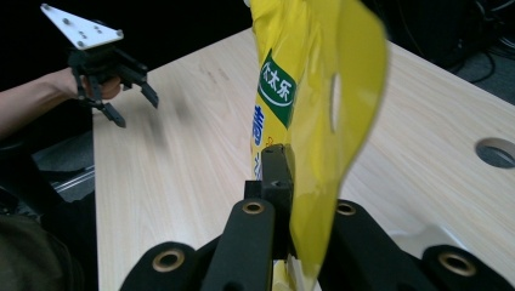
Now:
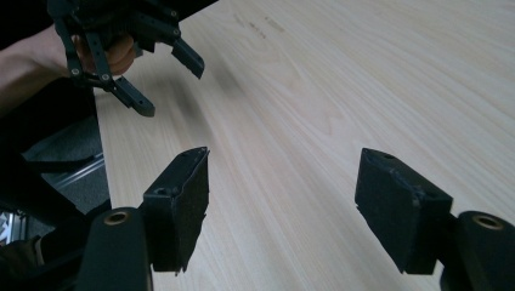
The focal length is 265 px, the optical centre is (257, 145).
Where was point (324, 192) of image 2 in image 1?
[226, 181]
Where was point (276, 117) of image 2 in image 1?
[209, 136]
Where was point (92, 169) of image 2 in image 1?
[82, 180]
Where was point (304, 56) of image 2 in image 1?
[236, 98]
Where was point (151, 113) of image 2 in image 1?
[123, 125]
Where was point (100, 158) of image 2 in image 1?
[90, 170]
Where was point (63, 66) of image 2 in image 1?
[74, 92]
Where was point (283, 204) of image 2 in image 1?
[201, 187]
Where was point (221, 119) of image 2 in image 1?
[176, 135]
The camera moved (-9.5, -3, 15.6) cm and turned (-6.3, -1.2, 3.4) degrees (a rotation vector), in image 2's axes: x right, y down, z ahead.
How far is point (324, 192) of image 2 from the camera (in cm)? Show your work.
In image 1: (226, 181)
Lens distortion: small
Without the rotation = (226, 181) rotated by (6.3, 1.2, -3.4) degrees = (233, 153)
Disparity in x = 233 - 324 = -91 px
Pixels from centre = 233 - 257 = -24 px
Depth = (focal length * move right - pixels from centre * move ahead) / disparity = (265 * (-9.5) - (-24) * 15.6) / (-91) = (-2517.5 - (-374.4)) / (-91) = -2143.1 / (-91) = 23.6 cm
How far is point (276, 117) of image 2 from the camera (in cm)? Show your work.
In image 1: (209, 136)
Lens distortion: small
Without the rotation = (209, 136) rotated by (6.3, 1.2, -3.4) degrees = (213, 109)
Disparity in x = 213 - 276 = -63 px
Pixels from centre = 213 - 257 = -44 px
Depth = (focal length * move right - pixels from centre * move ahead) / disparity = (265 * (-9.5) - (-44) * 15.6) / (-63) = (-2517.5 - (-686.4)) / (-63) = -1831.1 / (-63) = 29.1 cm
